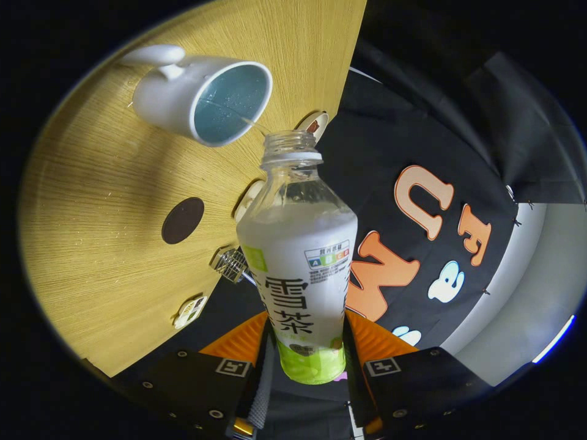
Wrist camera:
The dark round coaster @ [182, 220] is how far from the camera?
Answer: 34.3 cm
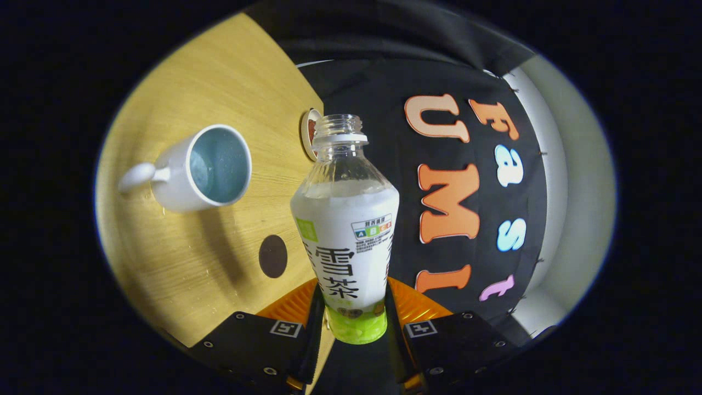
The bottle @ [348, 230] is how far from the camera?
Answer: 7.8 cm
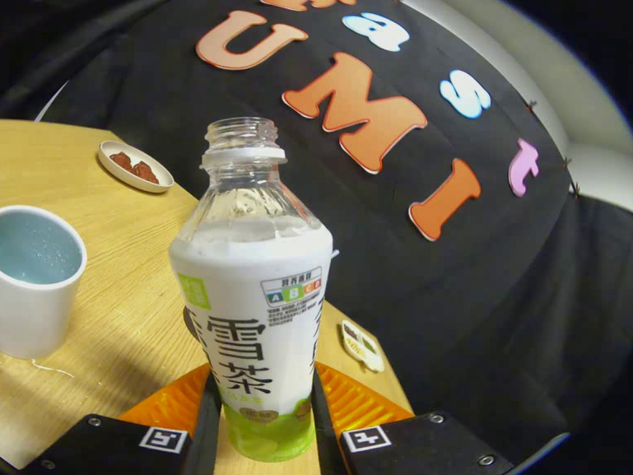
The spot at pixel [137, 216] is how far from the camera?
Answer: 42.4 cm
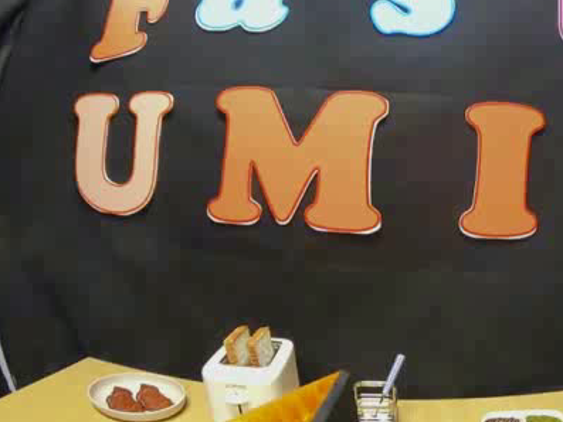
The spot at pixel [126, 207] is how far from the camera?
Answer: 107.1 cm
